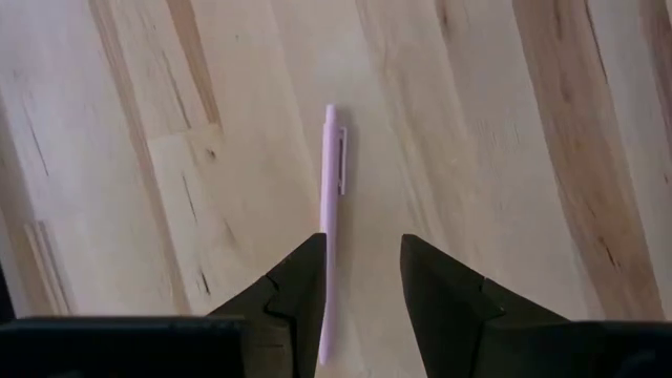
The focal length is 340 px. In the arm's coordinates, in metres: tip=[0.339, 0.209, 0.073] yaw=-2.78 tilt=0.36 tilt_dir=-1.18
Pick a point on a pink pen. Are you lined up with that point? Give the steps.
Pink pen: at (331, 219)
Spot straight below the gripper: (359, 227)
Offset right in the image ~ -0.016 m
Offset up in the image ~ 0.004 m
Image right, in the arm's axes = (cos(yaw), sin(yaw)) = (cos(-2.78), sin(-2.78)) = (-0.935, -0.354)
Image up, in the arm's axes = (-sin(yaw), cos(yaw)) = (0.354, -0.935)
Move = offset right * image right + offset up * image up = -0.016 * (-0.935, -0.354) + 0.004 * (0.354, -0.935) = (0.016, 0.002) m
Goal = tip + move = (0.339, 0.209) + (0.016, 0.002) = (0.355, 0.211) m
Distance to move = sqrt(0.016**2 + 0.002**2) = 0.016 m
Lined up (within 0.02 m)? 0.016 < 0.02, so yes
